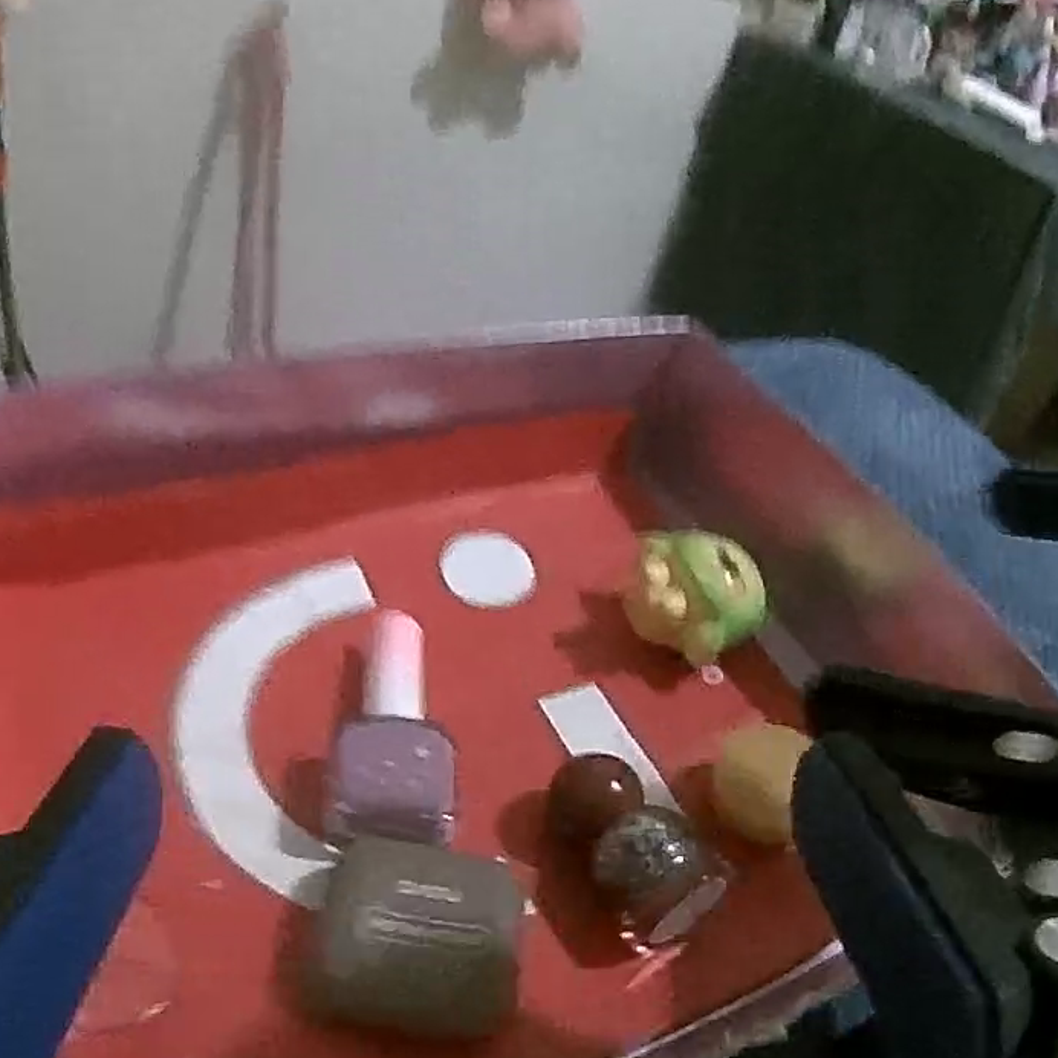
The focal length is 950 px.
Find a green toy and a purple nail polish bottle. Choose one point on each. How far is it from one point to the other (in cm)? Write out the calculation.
Green toy: pixel (694, 595), depth ≈ 28.5 cm
Purple nail polish bottle: pixel (392, 763), depth ≈ 23.6 cm
Gap across the image ≈ 9.7 cm
Depth gap = 28.5 - 23.6 = 4.9 cm
Straight-line distance = √(gap across the image² + depth gap²) = √(9.7² + 4.9²) = 10.9 cm
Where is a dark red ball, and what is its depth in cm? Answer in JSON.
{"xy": [590, 794], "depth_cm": 23.7}
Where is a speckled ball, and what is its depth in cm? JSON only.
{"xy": [644, 855], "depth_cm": 21.9}
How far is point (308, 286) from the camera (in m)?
1.42
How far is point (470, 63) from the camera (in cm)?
129.5
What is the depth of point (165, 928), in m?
0.21
